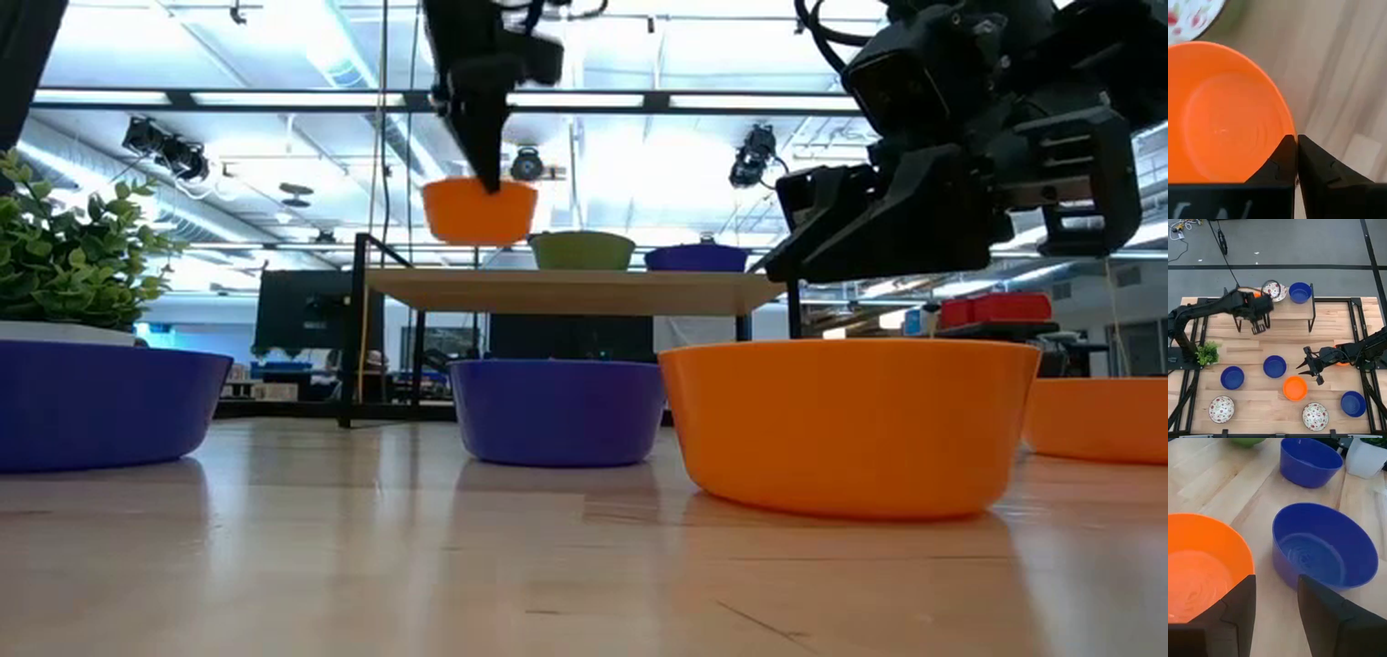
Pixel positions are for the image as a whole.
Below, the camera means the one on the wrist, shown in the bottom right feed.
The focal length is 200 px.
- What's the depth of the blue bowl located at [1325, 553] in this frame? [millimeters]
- The blue bowl located at [1325, 553] sits about 263 millimeters away.
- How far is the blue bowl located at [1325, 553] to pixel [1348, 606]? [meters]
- That's roughly 0.196 meters.
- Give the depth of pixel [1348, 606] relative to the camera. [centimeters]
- Roughly 7.2 centimeters from the viewpoint.
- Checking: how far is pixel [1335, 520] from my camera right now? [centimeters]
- Estimated at 25.8 centimeters.
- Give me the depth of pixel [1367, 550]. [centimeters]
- That's 23.0 centimeters.
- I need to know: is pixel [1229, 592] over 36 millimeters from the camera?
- yes
